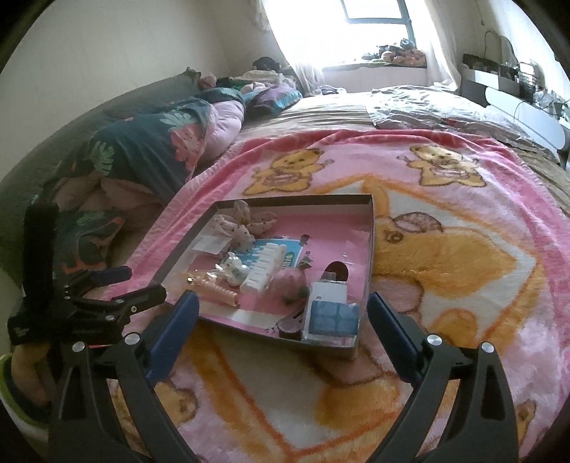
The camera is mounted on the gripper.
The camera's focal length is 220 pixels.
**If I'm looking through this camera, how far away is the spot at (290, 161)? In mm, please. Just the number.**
544

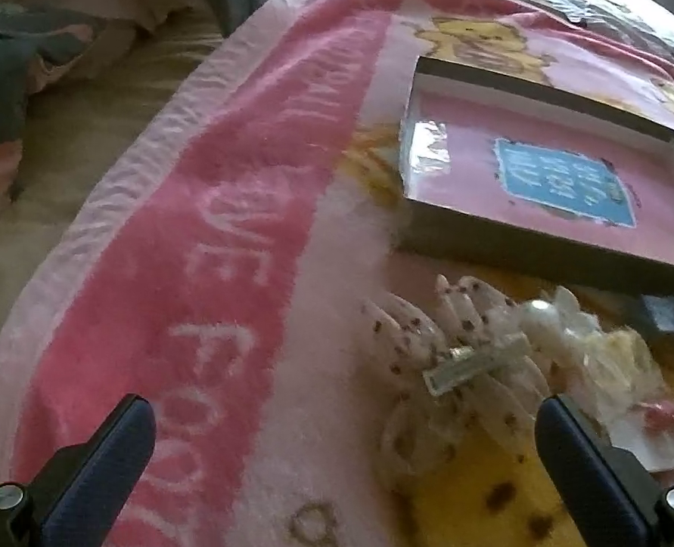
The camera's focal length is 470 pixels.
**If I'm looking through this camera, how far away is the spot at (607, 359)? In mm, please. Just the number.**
197

